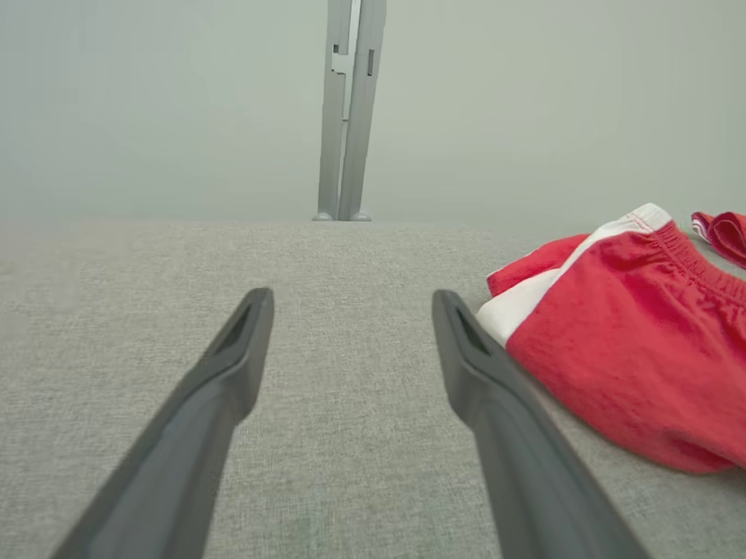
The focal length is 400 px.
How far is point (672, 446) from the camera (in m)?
0.180
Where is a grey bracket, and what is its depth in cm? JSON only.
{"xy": [350, 105], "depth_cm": 61.9}
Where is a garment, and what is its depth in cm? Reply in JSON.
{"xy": [640, 332], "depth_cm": 20.0}
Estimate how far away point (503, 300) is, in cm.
24.2
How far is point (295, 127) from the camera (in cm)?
62.3
